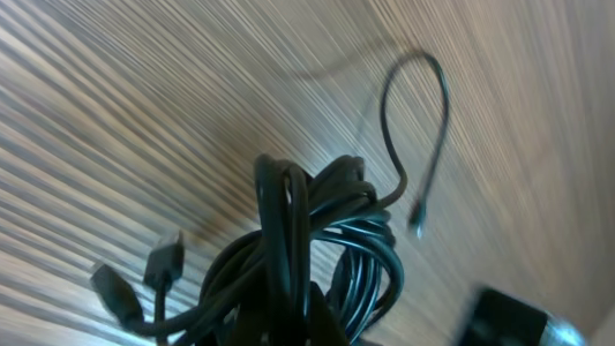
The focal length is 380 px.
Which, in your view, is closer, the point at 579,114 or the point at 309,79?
the point at 309,79

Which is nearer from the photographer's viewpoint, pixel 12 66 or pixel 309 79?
pixel 12 66

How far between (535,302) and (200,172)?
51.9cm

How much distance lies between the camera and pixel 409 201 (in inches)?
11.78

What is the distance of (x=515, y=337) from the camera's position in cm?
17.8

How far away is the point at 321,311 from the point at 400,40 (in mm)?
206

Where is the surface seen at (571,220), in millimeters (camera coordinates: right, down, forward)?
(335, 61, 487)

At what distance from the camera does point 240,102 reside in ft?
0.642

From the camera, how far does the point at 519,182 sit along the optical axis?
1.255 ft

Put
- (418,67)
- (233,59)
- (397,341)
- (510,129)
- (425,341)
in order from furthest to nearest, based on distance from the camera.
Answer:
(425,341) > (397,341) > (510,129) > (418,67) > (233,59)

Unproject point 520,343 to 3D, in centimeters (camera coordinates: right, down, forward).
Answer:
(9.8, 7.8, 17.5)

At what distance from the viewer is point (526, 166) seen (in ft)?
1.241

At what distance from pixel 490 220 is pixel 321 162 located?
9.02 inches

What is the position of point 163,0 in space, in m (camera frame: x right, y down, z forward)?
(-0.064, -0.076, 0.160)

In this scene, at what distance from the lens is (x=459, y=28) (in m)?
0.262

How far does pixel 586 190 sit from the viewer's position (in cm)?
47.9

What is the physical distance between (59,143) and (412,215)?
0.250 metres

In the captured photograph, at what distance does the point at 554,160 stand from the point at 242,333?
437 mm

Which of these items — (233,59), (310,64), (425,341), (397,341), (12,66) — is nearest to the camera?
(12,66)

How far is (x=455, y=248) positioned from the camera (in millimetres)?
361

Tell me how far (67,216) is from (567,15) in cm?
40.0

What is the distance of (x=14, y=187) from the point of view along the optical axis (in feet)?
0.507

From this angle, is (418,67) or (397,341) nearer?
(418,67)
